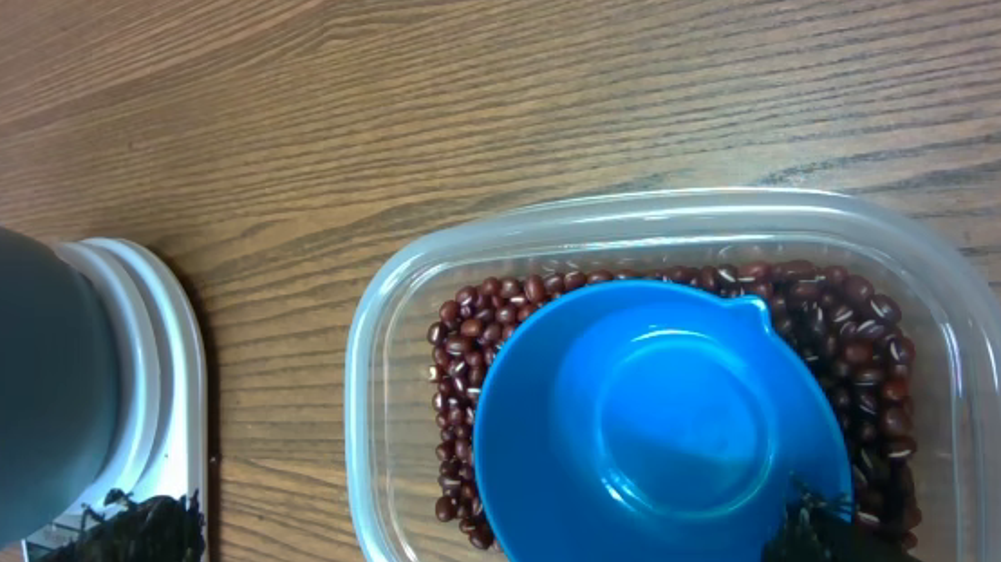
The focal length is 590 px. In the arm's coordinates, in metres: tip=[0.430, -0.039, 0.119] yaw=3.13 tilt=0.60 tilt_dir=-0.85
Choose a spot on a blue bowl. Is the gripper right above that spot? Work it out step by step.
Blue bowl: at (654, 416)
Going straight down, the gripper lands at: (618, 431)
Offset right in the image: about 0.011 m
Offset up in the image: about 0.005 m
Image right, in the arm's axes = (cos(yaw), sin(yaw)) = (cos(3.13), sin(3.13)) = (-1.000, 0.012)
Image up, in the arm's axes = (-sin(yaw), cos(yaw)) = (-0.012, -1.000)
Move = offset right * image right + offset up * image up = 0.011 * (-1.000, 0.012) + 0.005 * (-0.012, -1.000) = (-0.011, -0.005) m
New position = tip + move = (0.430, -0.039) + (-0.011, -0.005) = (0.419, -0.044) m
Length of the move = sqrt((-0.011)^2 + (-0.005)^2) = 0.012 m
Lined up (within 0.02 m)? 0.012 < 0.02, so yes
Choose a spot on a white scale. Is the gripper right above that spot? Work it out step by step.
White scale: at (158, 458)
Going straight down, the gripper lands at: (618, 431)
Offset right in the image: about -0.234 m
Offset up in the image: about -0.037 m
Image right, in the arm's axes = (cos(yaw), sin(yaw)) = (cos(3.13), sin(3.13)) = (-1.000, 0.012)
Image up, in the arm's axes = (-sin(yaw), cos(yaw)) = (-0.012, -1.000)
Move = offset right * image right + offset up * image up = -0.234 * (-1.000, 0.012) + (-0.037) * (-0.012, -1.000) = (0.234, 0.034) m
New position = tip + move = (0.430, -0.039) + (0.234, 0.034) = (0.664, -0.005) m
Length of the move = sqrt(0.234^2 + 0.034^2) = 0.236 m
Lined up (within 0.02 m)? 0.236 >= 0.02, so no
